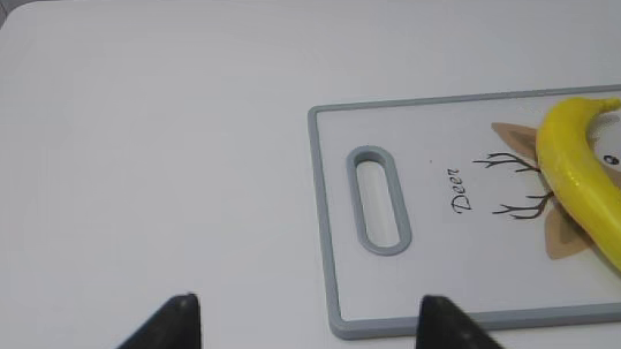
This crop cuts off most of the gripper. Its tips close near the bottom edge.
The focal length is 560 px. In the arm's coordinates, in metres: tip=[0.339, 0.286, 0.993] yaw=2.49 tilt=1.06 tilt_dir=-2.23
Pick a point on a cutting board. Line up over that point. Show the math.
Cutting board: pixel (437, 204)
Spot straight below the gripper: below the picture
Gap right in the picture ≈ 0.109 m
Gap up in the picture ≈ 0.225 m
Picture right, in the arm's axes = (cos(yaw), sin(yaw)) = (cos(2.49), sin(2.49)) = (-0.795, 0.606)
Picture up, in the arm's axes = (-sin(yaw), cos(yaw)) = (-0.606, -0.795)
Move = gap right · picture right + gap up · picture up = 0.109 · (-0.795, 0.606) + 0.225 · (-0.606, -0.795) = (-0.223, -0.113) m
New position = tip + move = (0.339, 0.286) + (-0.223, -0.113) = (0.116, 0.173) m
Distance to move = √((-0.223)² + (-0.113)²) = 0.250 m
Lined up before moving (within 0.02 m)? 0.250 ≥ 0.02, so no
